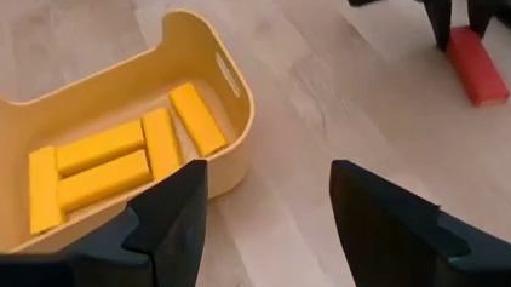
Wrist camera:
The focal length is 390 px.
The red block seen at (488, 92) must be brought in line with the gripper. Does it move left or right in the image?
Left.
The yellow tray seen at (0, 128) is the destination. Which way should the red block seen at (488, 92) be pushed: left or right?
Left.
